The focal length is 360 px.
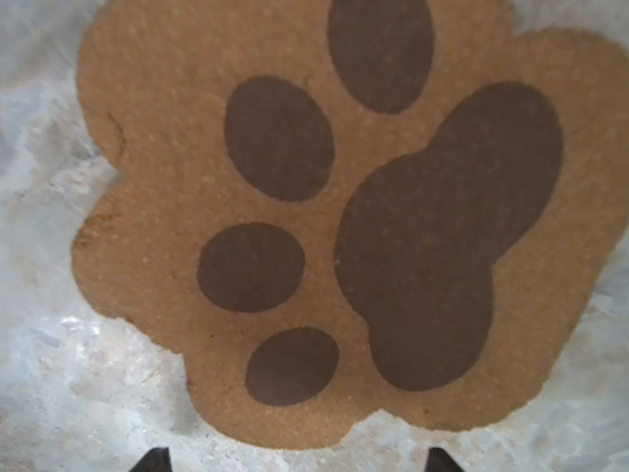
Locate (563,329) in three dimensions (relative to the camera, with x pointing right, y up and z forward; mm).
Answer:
(65, -24, 99)

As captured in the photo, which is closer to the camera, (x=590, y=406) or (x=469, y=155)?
(x=469, y=155)

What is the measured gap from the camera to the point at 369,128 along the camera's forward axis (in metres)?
0.08

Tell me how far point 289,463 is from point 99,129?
9.7 centimetres

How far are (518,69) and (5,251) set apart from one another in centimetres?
12.1

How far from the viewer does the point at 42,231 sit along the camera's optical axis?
7.9cm

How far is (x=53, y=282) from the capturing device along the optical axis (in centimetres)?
8.3

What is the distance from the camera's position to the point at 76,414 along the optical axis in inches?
3.64

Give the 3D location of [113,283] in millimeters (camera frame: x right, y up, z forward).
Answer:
(-48, -11, 83)

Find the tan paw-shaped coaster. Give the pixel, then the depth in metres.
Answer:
(367, 196), 0.085 metres

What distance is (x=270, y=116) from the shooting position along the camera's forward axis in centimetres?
7.8

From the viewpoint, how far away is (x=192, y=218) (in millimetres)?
81

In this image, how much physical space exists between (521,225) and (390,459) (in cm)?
7.1

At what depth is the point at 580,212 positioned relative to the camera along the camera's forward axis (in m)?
0.09

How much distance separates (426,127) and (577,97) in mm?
33

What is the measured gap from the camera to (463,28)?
0.08 meters
